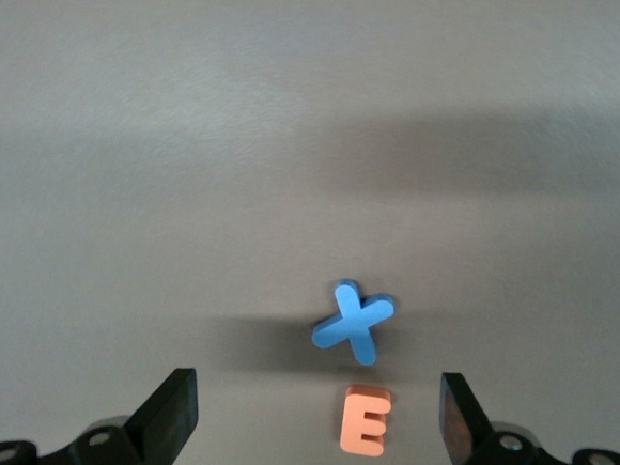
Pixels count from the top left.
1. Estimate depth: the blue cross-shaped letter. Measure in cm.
17.6 cm
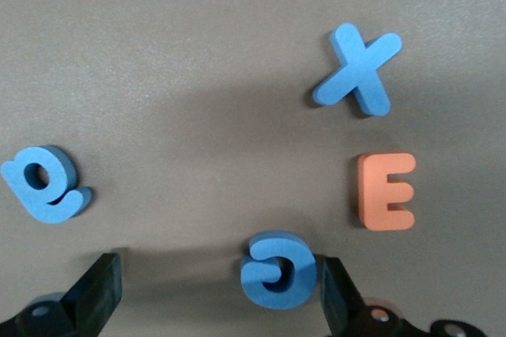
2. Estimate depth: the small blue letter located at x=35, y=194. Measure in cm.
13.8 cm
